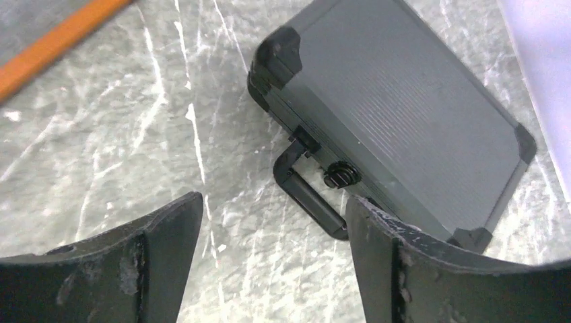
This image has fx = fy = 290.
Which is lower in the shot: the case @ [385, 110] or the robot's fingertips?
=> the robot's fingertips
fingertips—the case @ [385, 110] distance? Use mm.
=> 213mm
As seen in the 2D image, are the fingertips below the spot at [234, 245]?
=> no
